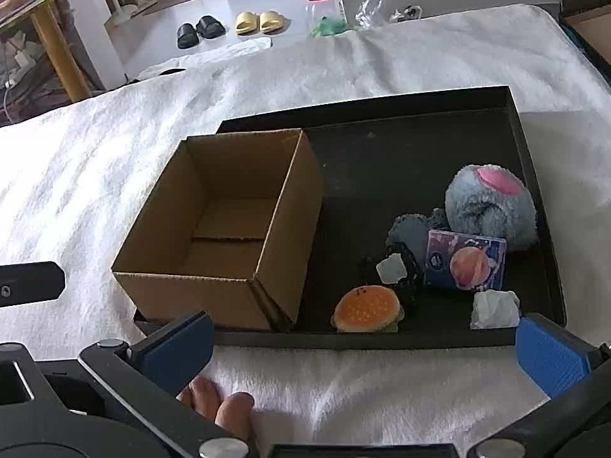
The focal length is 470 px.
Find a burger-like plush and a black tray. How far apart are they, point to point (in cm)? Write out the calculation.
Burger-like plush: pixel (367, 308), depth ~ 39.4 cm
Black tray: pixel (391, 154), depth ~ 57.4 cm
Offset in the image plane ~ 15.2 cm
Depth offset = 57.4 - 39.4 = 18.0 cm
Distance = sqrt(offset in the image plane**2 + depth offset**2) = sqrt(15.2**2 + 18.0**2) = 23.6 cm
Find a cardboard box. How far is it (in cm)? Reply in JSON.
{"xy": [219, 239], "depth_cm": 50.7}
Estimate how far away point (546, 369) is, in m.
0.103
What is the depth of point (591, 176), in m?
0.480
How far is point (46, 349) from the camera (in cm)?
45.1
